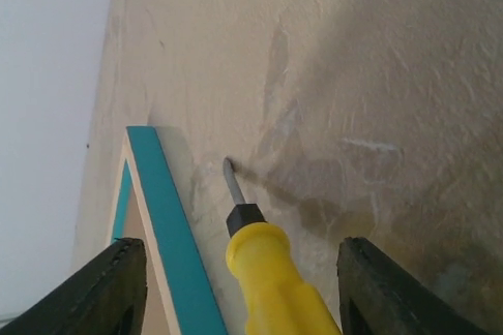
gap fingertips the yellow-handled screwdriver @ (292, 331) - 2 centimeters
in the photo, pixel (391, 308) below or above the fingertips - below
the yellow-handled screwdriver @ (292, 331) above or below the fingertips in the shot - below
